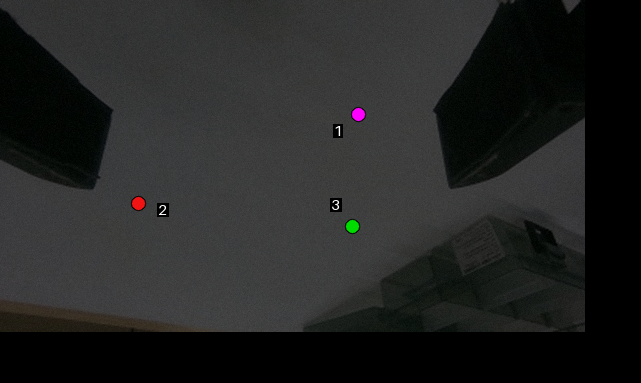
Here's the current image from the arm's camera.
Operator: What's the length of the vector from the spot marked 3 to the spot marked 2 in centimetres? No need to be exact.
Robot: 15
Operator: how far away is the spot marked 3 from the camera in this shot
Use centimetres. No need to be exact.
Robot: 25
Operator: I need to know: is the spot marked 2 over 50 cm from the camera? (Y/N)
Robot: N
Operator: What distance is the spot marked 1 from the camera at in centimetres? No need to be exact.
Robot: 17
